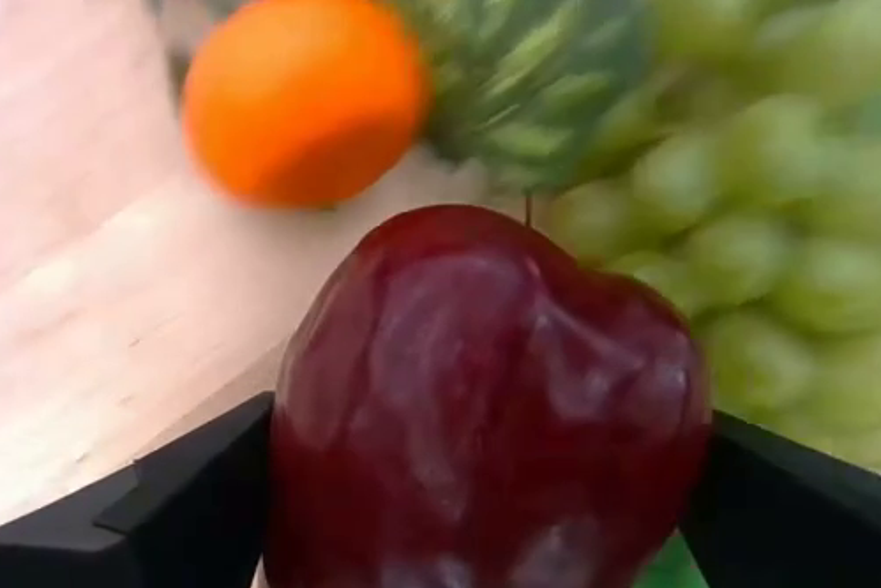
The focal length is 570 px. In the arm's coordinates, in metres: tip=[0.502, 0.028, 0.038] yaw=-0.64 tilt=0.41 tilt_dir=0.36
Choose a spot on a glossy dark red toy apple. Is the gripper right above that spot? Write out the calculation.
Glossy dark red toy apple: pixel (488, 424)
Where the gripper would land: (465, 422)
Error right in the image ≈ -0.009 m (as if seen from straight overhead; perspective puts the point's pixel right of the landing spot)
Error up in the image ≈ 0.007 m
Image right, in the arm's axes = (cos(yaw), sin(yaw)) = (cos(-0.64), sin(-0.64)) = (0.802, -0.597)
Image up, in the arm's axes = (-sin(yaw), cos(yaw)) = (0.597, 0.802)
Move = error right × image right + error up × image up = -0.009 × (0.802, -0.597) + 0.007 × (0.597, 0.802) = (-0.003, 0.011) m
New position = tip + move = (0.502, 0.028) + (-0.003, 0.011) = (0.499, 0.039) m
Distance to move = √((-0.003)² + 0.011²) = 0.011 m
Lined up (within 0.02 m)? 0.011 < 0.02, so yes
